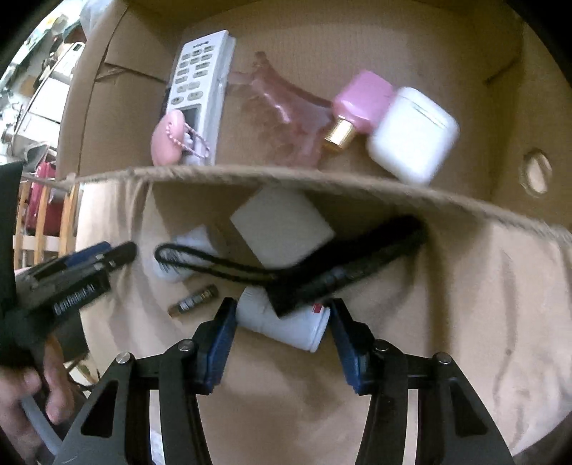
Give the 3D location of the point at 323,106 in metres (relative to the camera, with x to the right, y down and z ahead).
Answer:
(0.023, -0.085, 0.111)

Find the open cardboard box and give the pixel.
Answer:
(286, 175)

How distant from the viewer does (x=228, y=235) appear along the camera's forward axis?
13.8cm

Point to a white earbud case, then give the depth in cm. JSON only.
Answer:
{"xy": [415, 132], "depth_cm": 8.7}

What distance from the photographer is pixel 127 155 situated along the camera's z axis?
0.138 meters

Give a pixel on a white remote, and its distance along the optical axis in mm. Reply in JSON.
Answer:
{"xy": [198, 89], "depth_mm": 120}

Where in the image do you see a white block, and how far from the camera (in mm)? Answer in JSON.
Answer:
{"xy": [282, 225], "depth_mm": 110}

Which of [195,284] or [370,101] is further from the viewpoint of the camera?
[195,284]

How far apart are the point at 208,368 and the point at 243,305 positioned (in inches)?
1.83

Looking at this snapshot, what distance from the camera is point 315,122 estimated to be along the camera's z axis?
0.114 m

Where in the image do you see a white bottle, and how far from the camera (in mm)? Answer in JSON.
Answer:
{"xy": [286, 326], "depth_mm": 103}

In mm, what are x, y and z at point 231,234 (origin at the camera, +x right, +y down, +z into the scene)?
(-34, -9, 137)

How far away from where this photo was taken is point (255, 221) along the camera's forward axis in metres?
0.114

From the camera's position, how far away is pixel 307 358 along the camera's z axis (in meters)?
0.119

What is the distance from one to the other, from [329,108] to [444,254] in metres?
0.107

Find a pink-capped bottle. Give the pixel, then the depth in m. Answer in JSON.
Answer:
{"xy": [361, 98], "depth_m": 0.091}

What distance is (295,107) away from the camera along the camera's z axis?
0.115 meters

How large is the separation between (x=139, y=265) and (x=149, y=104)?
146mm

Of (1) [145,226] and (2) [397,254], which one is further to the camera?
(1) [145,226]

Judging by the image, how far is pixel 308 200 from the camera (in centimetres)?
10.9

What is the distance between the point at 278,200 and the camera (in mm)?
110

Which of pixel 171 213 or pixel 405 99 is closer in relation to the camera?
pixel 405 99

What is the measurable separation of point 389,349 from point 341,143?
0.305ft
